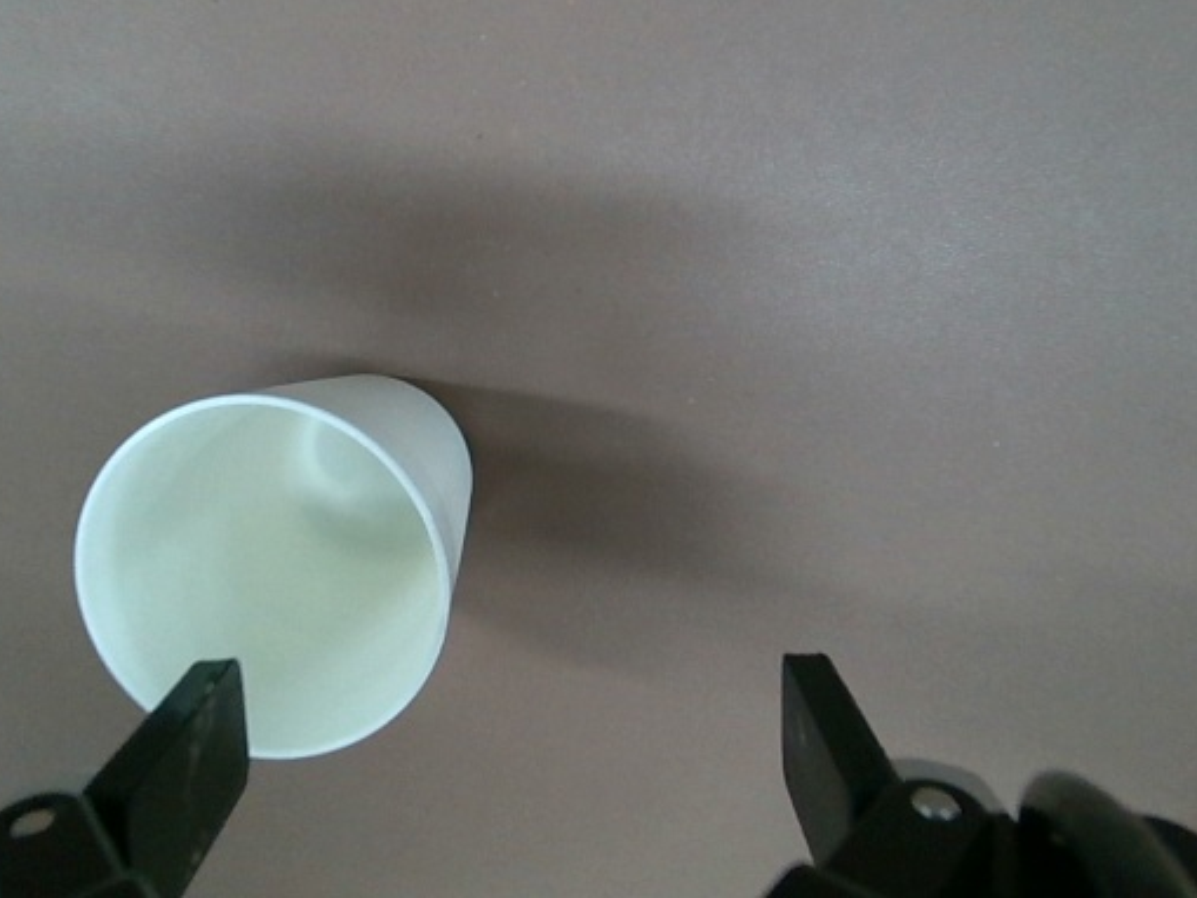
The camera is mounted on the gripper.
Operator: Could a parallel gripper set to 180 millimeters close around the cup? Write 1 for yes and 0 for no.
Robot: 1
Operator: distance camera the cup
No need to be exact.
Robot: About 245 millimeters from the camera.
